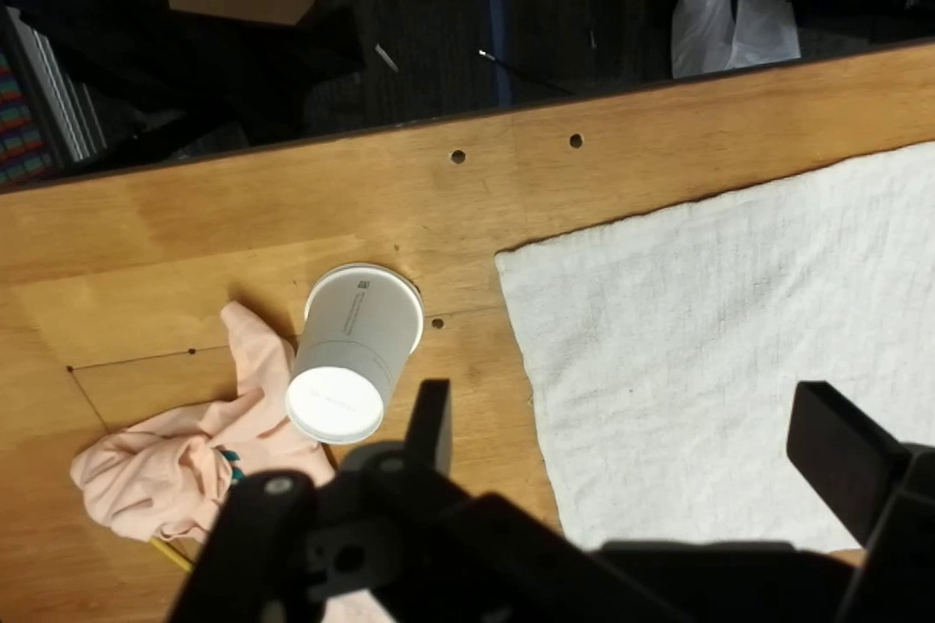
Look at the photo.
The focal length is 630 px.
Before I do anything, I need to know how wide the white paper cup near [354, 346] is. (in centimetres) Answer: 6.9 centimetres
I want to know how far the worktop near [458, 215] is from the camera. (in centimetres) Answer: 45.6 centimetres
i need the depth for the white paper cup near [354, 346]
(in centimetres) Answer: 39.7 centimetres
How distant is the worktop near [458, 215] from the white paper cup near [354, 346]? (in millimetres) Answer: 124 millimetres
